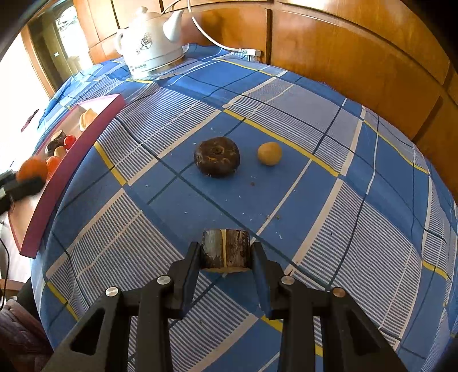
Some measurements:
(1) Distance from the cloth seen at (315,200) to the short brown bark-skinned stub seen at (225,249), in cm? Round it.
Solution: Estimated: 10 centimeters.
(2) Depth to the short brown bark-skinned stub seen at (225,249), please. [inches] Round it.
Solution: Somewhere near 4 inches.
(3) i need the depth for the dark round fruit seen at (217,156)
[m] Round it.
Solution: About 0.15 meters from the camera.
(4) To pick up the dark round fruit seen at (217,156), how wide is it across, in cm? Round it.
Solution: Somewhere near 4 centimeters.
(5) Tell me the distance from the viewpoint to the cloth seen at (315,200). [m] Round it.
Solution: Looks like 0.15 meters.
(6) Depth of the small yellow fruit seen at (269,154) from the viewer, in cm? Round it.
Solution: 16 centimeters or so.
